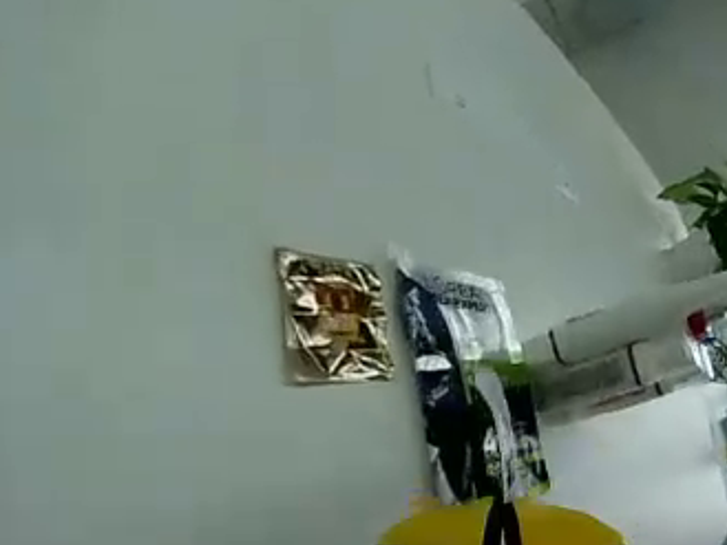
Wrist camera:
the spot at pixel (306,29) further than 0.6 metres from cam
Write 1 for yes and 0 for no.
0

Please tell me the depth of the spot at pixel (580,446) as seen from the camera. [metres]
0.325

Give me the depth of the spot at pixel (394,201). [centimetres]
28.8

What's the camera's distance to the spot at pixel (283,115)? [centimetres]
24.8

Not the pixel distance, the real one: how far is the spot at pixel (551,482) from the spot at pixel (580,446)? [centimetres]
6.2

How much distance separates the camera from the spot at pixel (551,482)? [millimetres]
281

